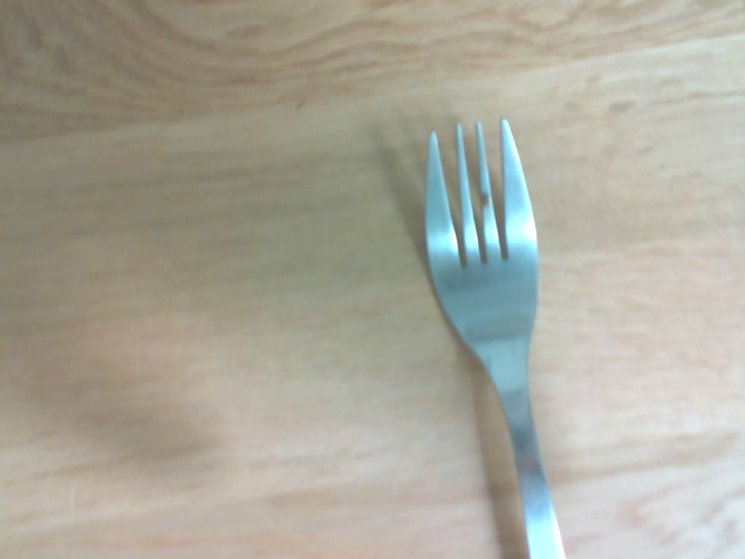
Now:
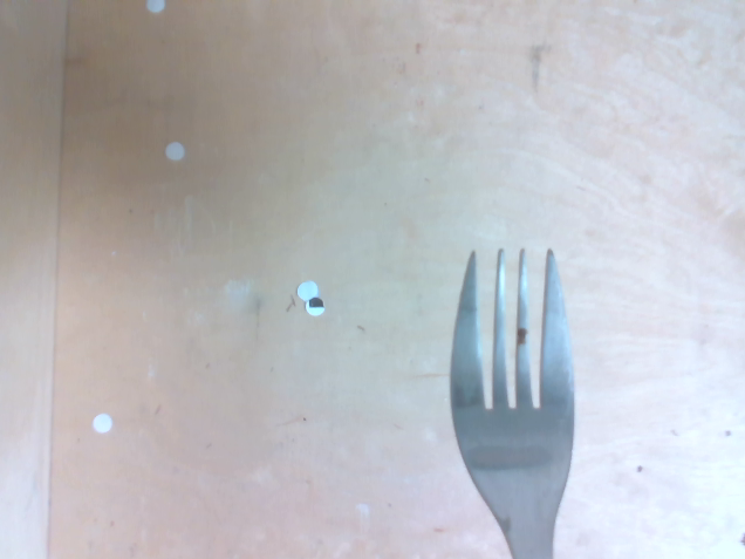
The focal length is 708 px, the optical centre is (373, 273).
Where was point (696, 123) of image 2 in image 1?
out of view
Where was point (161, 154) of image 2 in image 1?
out of view
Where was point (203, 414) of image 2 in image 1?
out of view
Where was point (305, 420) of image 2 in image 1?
out of view
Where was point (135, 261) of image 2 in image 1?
out of view
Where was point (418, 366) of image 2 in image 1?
out of view
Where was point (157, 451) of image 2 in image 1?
out of view
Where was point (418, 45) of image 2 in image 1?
out of view
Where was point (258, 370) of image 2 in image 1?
out of view
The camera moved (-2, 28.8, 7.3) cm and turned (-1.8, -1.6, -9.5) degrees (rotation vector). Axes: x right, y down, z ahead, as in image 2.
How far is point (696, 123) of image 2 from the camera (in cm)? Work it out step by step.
Match in image 1: out of view, so can't triangulate
Estimated depth ~ 29.1 cm
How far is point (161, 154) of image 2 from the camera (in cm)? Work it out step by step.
Match in image 1: out of view, so can't triangulate
Estimated depth ~ 29.4 cm
